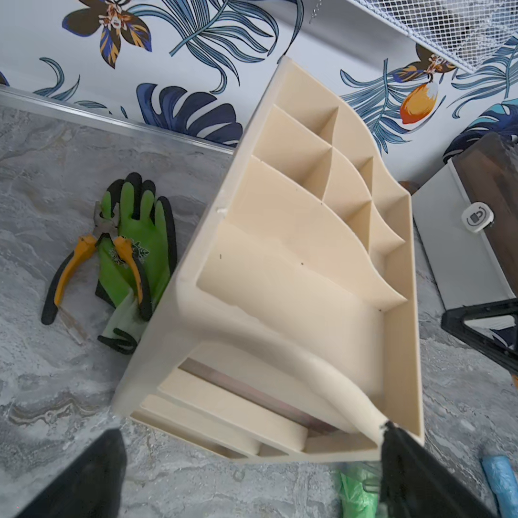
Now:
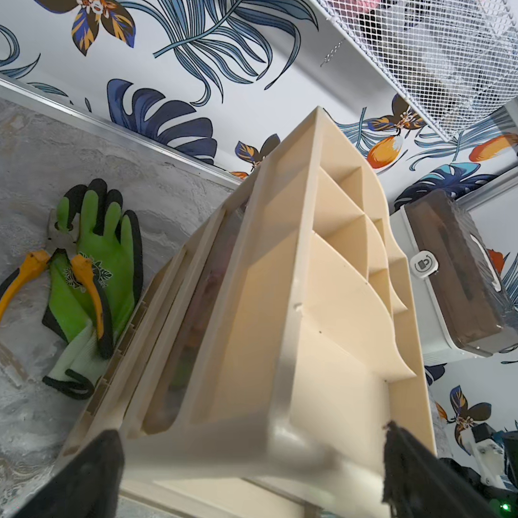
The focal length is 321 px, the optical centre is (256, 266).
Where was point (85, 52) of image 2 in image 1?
[114, 65]
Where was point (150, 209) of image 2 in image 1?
[181, 194]
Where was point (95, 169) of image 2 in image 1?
[131, 165]
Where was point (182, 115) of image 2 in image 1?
[205, 105]
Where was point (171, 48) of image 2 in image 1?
[183, 44]
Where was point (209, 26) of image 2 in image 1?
[213, 14]
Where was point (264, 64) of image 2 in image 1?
[271, 38]
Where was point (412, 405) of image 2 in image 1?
[401, 326]
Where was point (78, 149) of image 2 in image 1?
[117, 150]
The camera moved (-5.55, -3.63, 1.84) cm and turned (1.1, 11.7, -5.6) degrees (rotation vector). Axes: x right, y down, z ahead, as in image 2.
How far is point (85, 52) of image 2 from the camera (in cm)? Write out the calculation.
Match in image 1: (114, 65)
Lens distortion: small, but non-square pixels can throw off triangulation
Depth ≈ 41.6 cm
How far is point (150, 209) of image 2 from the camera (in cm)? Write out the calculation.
Match in image 1: (181, 194)
Lens distortion: small
With the camera's turn undone = (181, 194) rotated by (-1.1, -11.7, 5.6) degrees = (116, 185)
Shift in x = 116 − 150 = -34 px
Pixels from centre = 116 − 256 = -140 px
Depth = (focal length × move right − pixels from centre × move ahead) / shift = (321 × (-5.55) − (-140) × 1.84) / (-34) = (-1781.55 − (-257.6)) / (-34) = -1523.95 / (-34) = 44.8 cm
